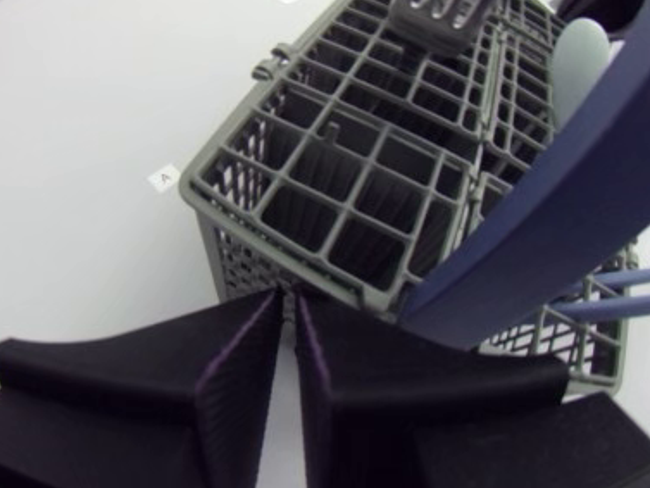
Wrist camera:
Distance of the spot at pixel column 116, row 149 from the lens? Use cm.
22.7
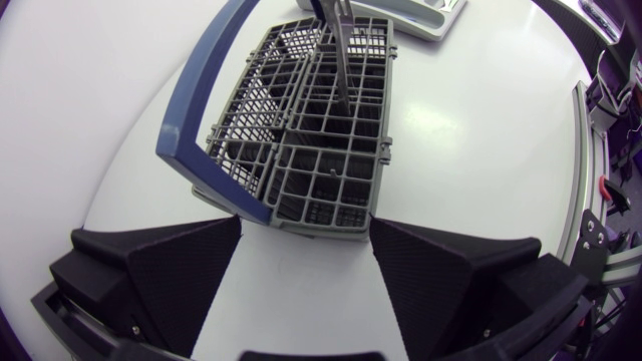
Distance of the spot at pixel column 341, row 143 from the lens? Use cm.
16.8
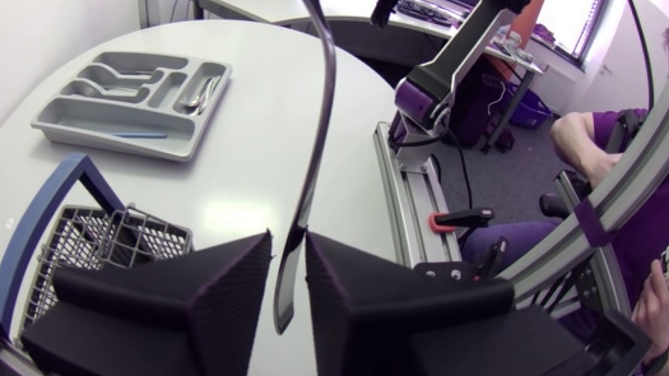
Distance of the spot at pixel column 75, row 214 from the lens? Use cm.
18.8
